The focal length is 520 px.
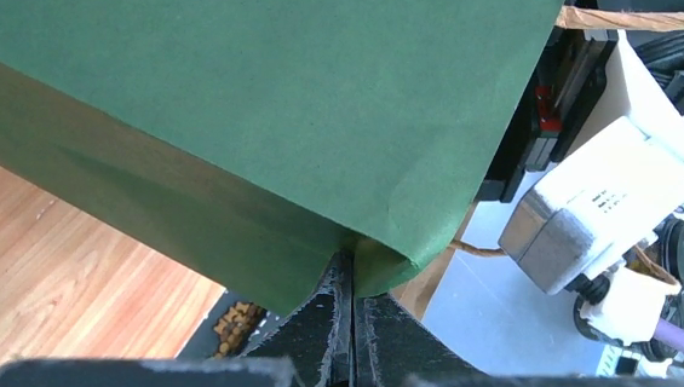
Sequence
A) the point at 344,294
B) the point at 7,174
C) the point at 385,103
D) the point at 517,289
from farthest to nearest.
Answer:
the point at 517,289 → the point at 7,174 → the point at 385,103 → the point at 344,294

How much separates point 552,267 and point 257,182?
88 millimetres

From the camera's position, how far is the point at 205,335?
365mm

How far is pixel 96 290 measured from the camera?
1.013 feet

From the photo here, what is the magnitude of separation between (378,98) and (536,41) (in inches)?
1.75

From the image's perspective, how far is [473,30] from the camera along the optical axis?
13.5cm

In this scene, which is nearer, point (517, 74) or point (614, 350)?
point (517, 74)

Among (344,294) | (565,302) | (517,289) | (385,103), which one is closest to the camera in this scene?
(344,294)

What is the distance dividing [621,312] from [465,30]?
10.3cm

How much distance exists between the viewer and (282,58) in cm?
13.4

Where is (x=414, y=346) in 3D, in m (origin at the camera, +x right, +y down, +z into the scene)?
(0.011, 0.024, 0.082)

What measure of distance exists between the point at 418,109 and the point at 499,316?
18.41 inches

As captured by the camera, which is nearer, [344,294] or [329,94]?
[344,294]

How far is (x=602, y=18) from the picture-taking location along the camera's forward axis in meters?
0.154

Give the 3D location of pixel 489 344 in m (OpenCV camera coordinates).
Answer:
(0.153, 0.156, 0.533)

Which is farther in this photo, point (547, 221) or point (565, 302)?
point (565, 302)

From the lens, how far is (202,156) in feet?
0.415

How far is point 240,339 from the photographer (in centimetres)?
37.7

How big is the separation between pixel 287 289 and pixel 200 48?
0.246ft

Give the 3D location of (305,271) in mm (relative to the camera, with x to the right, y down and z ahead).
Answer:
(-10, 22, 146)

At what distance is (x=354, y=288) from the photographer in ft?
0.374

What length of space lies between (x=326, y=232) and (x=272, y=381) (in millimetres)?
91

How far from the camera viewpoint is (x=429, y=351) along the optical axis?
0.262ft
